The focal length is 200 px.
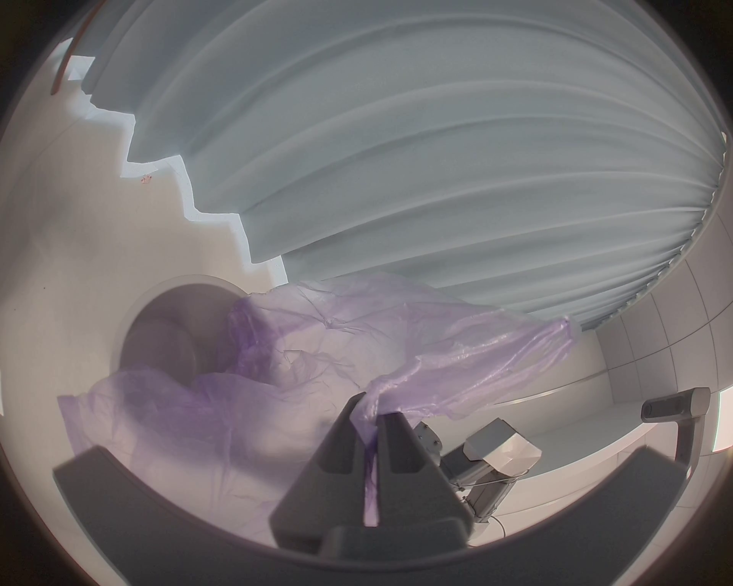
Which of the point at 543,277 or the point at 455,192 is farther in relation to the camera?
the point at 543,277

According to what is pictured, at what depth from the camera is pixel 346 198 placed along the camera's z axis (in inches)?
16.25

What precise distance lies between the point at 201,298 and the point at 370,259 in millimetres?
435

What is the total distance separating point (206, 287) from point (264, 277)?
416 mm

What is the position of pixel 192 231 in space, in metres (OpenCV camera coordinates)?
(-0.419, -0.151, 0.366)

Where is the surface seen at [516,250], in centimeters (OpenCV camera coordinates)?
(52.3, -15.1, 58.0)

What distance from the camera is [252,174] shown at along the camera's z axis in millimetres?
323

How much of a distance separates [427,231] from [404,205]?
0.147 metres

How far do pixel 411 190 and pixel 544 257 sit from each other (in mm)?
584

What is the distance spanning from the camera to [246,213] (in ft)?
1.596

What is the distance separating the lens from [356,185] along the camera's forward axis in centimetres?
40.0

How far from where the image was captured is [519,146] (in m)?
0.294

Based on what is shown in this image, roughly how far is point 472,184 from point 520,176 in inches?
4.57

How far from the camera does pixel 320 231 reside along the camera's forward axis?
446 millimetres

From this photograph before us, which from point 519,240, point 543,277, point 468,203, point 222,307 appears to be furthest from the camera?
point 543,277

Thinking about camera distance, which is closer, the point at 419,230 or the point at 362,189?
the point at 362,189

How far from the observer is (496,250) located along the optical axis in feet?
1.967

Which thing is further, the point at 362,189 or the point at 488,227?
the point at 488,227

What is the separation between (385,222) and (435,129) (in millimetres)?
265

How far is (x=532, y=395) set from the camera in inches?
66.31

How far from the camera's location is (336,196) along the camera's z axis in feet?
1.365

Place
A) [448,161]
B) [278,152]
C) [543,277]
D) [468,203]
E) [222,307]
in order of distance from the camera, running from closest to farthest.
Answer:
[222,307], [278,152], [448,161], [468,203], [543,277]

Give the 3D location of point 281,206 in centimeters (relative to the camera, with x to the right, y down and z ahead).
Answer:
(-21.9, -22.3, 45.6)
